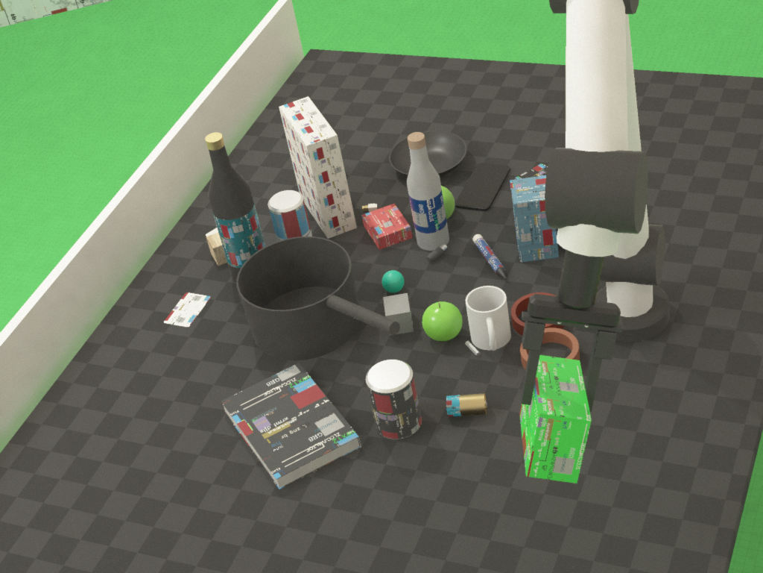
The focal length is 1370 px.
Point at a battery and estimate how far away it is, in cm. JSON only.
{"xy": [466, 404], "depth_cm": 215.0}
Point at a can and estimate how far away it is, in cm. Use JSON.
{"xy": [393, 399], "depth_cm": 209.5}
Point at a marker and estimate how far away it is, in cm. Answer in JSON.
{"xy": [489, 255], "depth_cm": 244.5}
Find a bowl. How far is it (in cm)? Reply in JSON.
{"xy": [439, 151], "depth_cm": 274.3}
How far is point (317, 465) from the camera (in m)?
2.13
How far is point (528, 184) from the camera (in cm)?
239.7
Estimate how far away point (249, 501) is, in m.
2.10
